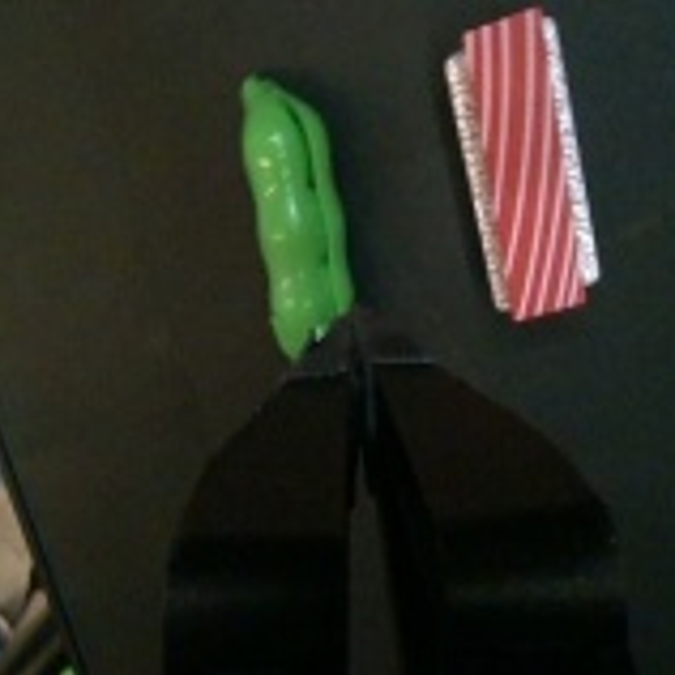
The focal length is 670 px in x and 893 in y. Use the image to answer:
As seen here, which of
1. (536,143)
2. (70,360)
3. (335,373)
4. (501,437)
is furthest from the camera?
(70,360)

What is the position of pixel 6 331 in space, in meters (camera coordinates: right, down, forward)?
(-0.150, -0.002, 0.300)

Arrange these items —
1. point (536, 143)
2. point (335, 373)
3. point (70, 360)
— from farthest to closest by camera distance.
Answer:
point (70, 360) > point (536, 143) > point (335, 373)

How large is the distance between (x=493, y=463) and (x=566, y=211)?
153 millimetres

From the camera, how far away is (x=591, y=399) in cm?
25.3

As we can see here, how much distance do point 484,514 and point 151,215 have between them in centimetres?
22.1

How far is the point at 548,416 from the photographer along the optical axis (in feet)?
0.846

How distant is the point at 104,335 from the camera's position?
11.41 inches

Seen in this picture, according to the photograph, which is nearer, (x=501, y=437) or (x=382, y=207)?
(x=501, y=437)

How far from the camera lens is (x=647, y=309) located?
241 mm

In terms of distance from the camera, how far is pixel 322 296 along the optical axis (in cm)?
23.5

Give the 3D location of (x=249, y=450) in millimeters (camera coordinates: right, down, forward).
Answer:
(-12, 11, 92)

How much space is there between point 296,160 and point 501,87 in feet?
0.230

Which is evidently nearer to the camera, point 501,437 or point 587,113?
point 501,437

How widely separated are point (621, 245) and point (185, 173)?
0.166 m

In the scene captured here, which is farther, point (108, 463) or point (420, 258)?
point (108, 463)

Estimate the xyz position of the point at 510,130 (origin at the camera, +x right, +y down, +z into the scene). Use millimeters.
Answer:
(57, -51, 220)

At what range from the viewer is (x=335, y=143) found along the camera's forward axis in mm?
250

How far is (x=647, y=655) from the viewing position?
27.4 centimetres

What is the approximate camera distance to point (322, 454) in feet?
0.299

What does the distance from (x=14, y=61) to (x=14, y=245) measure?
0.060m

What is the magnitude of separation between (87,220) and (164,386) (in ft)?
0.204

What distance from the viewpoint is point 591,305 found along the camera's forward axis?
0.804 feet
